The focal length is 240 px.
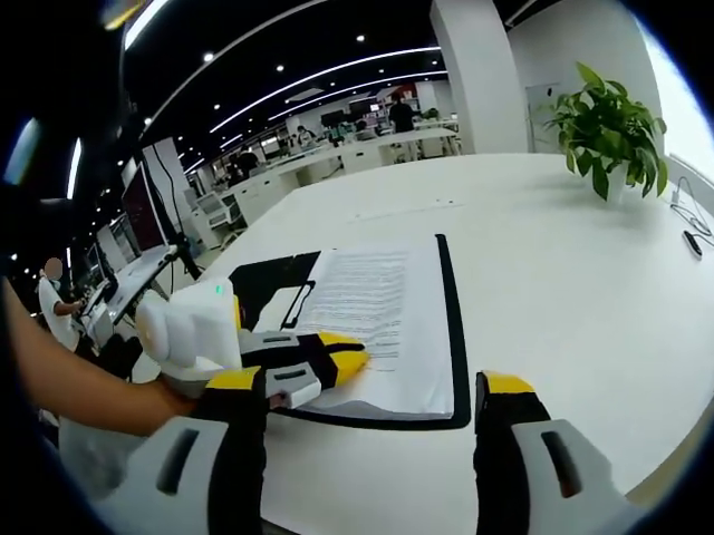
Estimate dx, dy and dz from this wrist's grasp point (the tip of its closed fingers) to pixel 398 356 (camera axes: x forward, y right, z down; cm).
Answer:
(9.0, 2.8, 1.8)

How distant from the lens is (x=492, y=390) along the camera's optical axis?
4.40 inches

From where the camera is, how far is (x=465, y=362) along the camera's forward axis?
7.86 inches

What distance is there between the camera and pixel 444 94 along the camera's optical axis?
192.38 inches

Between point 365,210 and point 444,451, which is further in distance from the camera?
point 365,210

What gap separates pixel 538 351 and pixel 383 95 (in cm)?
696.9

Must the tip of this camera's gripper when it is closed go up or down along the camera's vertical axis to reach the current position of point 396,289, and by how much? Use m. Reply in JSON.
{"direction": "up", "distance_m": 0.042}

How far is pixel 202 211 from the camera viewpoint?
2.727 m

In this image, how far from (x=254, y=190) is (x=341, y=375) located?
9.298ft

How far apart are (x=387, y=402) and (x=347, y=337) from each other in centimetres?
9.6

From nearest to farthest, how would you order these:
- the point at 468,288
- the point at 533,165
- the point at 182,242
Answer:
the point at 468,288, the point at 182,242, the point at 533,165

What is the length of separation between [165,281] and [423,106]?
6.792 metres

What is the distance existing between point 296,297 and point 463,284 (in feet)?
0.812

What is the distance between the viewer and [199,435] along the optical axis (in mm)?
64

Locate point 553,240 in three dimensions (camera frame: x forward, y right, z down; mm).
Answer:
(301, 316, -57)

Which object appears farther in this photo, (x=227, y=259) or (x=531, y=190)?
(x=227, y=259)

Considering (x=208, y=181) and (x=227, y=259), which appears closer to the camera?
(x=227, y=259)

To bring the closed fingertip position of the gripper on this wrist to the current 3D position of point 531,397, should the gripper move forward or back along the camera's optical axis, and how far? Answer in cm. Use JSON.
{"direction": "back", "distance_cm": 2.9}

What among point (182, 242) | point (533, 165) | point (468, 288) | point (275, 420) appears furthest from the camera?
point (533, 165)

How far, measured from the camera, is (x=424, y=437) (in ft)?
0.510

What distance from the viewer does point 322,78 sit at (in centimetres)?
432.6

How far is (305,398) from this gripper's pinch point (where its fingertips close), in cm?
7.4

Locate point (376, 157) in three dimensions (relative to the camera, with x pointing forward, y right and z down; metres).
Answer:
(2.150, 0.107, -1.159)

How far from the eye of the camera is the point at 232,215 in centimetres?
276.7

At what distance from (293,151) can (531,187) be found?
5.987 metres

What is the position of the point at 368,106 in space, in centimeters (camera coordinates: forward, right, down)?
(404.9, 6.0, -352.0)

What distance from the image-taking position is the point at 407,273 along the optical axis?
321 mm
